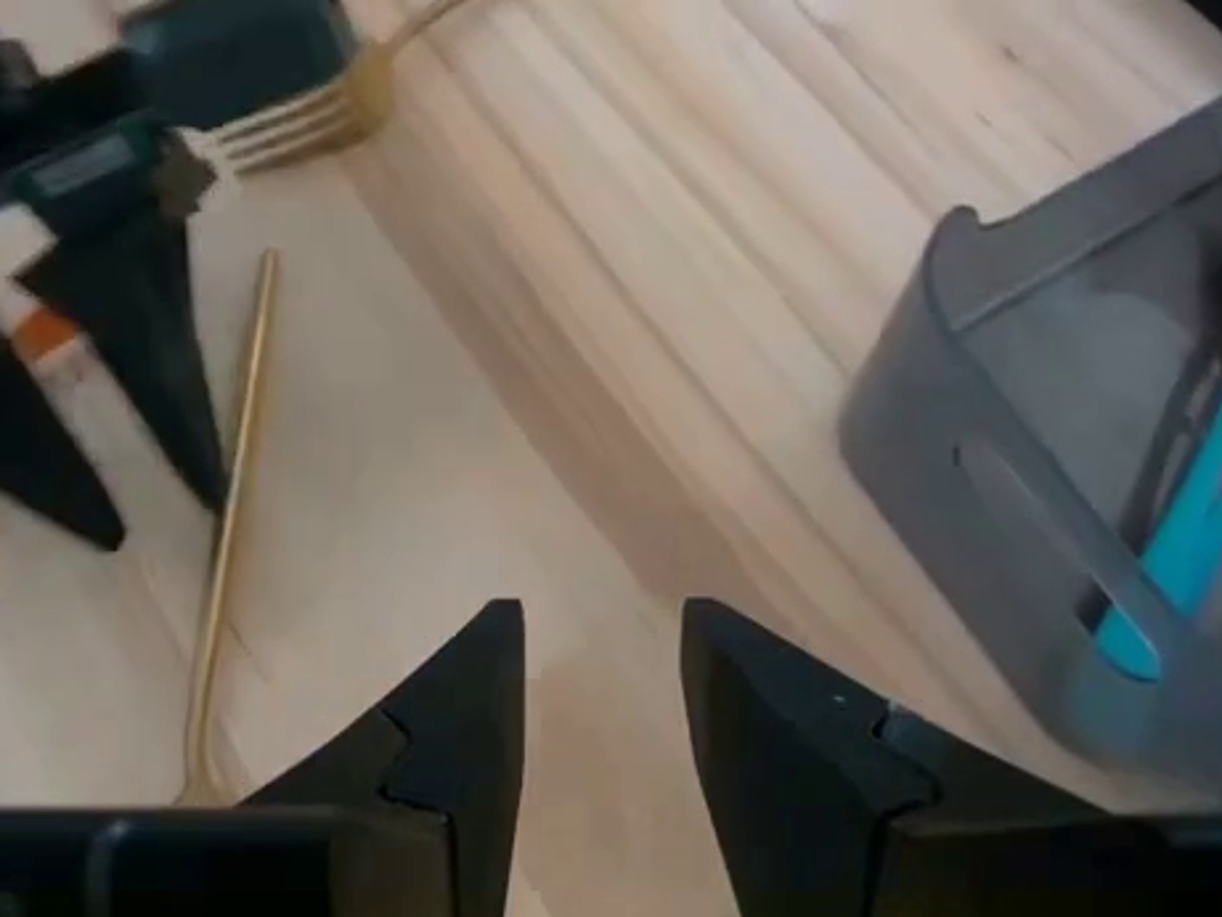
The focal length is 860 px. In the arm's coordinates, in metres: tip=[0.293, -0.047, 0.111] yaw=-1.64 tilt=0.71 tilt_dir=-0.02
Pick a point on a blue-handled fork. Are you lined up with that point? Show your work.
Blue-handled fork: pixel (1204, 504)
Where the gripper would land if lowered vertically: (595, 712)
Offset right in the image ≈ 0.159 m
Offset up in the image ≈ 0.050 m
Image right, in the arm's axes = (cos(yaw), sin(yaw)) = (cos(-1.64), sin(-1.64)) = (-0.069, -0.998)
Image up, in the arm's axes = (-sin(yaw), cos(yaw)) = (0.998, -0.069)
Move = offset right × image right + offset up × image up = 0.159 × (-0.069, -0.998) + 0.050 × (0.998, -0.069) = (0.039, -0.162) m
Goal = tip + move = (0.293, -0.047) + (0.039, -0.162) = (0.332, -0.209) m
Length of the move = √(0.039² + (-0.162)²) = 0.167 m
Lined up (within 0.02 m)? 0.167 ≥ 0.02, so no
